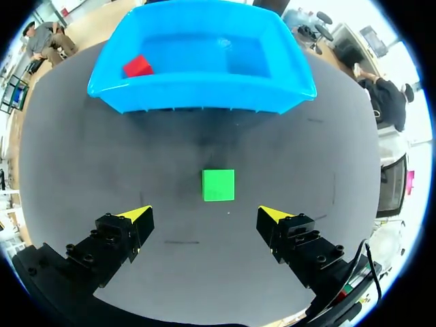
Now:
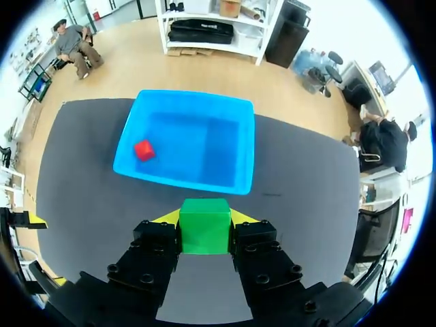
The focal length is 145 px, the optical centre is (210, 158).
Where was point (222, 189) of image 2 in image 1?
[283, 87]
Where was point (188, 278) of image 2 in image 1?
[231, 261]
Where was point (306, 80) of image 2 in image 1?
[296, 36]
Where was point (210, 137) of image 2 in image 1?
[229, 52]
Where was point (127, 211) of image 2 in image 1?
[117, 173]
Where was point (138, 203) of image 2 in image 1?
[133, 154]
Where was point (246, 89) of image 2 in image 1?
hidden
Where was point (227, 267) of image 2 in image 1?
hidden
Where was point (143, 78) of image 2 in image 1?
hidden
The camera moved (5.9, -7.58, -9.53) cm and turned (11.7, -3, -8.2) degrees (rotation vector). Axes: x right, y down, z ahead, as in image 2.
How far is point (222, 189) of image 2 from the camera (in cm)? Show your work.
Same point in image 1: (283, 87)
Lens distortion: too large to triangulate
Depth by eye ≈ 20.5 cm
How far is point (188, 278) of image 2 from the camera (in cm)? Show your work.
Same point in image 1: (231, 261)
Lens distortion: too large to triangulate
Depth by eye ≈ 21.9 cm
